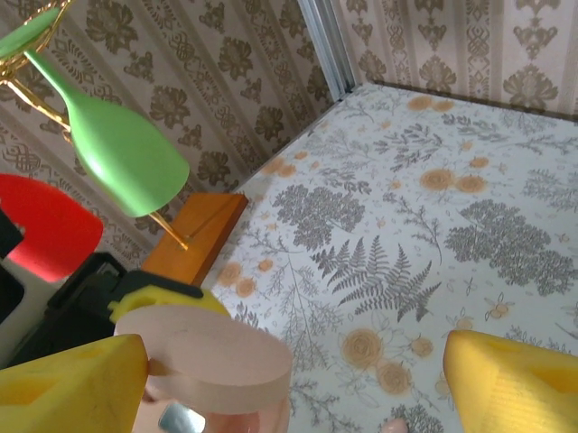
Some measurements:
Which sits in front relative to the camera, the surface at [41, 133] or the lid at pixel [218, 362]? The lid at pixel [218, 362]
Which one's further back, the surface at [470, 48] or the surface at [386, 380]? The surface at [470, 48]
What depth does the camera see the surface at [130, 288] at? Around 15.5 centimetres
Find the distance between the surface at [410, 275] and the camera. Around 38.4 centimetres
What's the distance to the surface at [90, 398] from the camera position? Around 7.0 centimetres
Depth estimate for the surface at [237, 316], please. Around 43.9 centimetres
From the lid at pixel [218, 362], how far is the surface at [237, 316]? Around 34.7 centimetres
